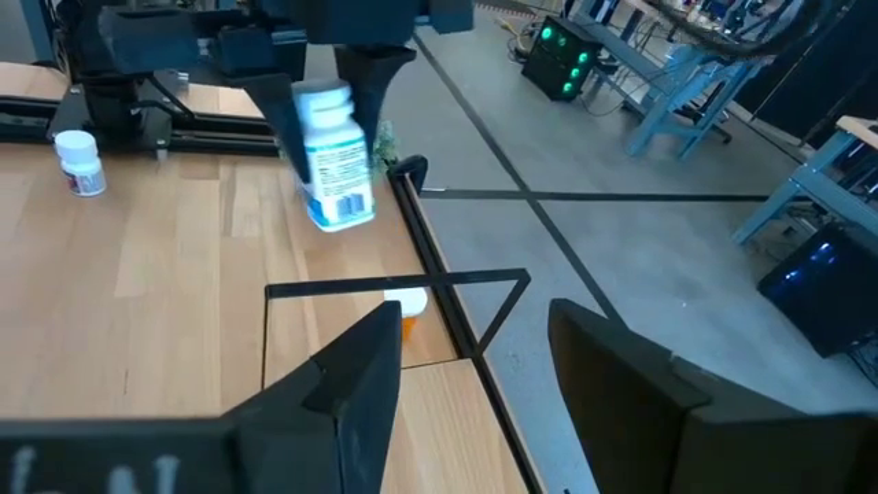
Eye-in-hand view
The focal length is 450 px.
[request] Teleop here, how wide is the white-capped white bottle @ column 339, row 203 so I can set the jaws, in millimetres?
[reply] Looks like 35 mm.
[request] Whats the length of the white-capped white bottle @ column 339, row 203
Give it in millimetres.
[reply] Best guess, 86 mm.
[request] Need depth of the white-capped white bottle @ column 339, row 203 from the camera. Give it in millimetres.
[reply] I'd say 273 mm.
